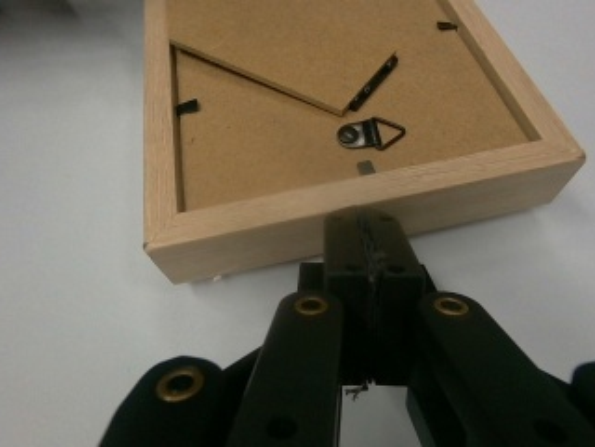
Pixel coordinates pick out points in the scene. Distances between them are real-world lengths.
Q: Point (x=166, y=272) is how far from point (x=530, y=351)?
A: about 10 cm
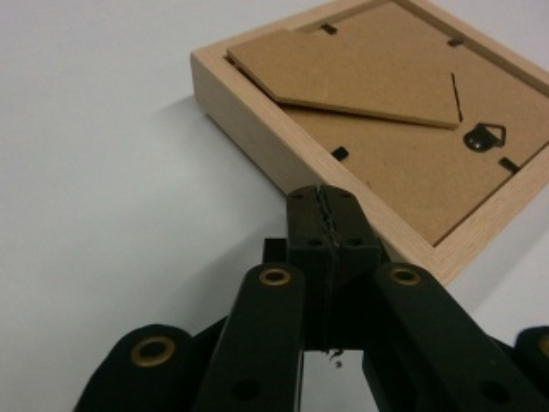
Q: The folded easel stand seen at (x=357, y=72) is how far from point (x=548, y=234)?
A: about 10 cm
